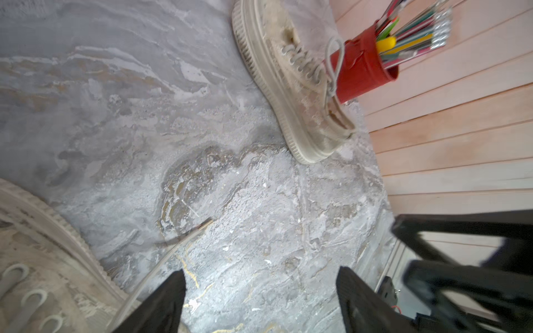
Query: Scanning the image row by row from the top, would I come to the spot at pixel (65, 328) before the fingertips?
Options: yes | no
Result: no
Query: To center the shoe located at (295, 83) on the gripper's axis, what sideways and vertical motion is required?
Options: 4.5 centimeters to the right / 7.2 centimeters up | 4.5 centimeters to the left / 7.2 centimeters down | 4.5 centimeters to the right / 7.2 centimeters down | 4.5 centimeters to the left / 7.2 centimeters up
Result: 4.5 centimeters to the right / 7.2 centimeters up
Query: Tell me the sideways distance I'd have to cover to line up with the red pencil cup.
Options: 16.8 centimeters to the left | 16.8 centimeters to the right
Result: 16.8 centimeters to the right
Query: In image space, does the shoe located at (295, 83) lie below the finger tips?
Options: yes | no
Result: no
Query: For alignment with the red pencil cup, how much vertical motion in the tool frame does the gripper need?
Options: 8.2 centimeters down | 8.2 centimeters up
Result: 8.2 centimeters up
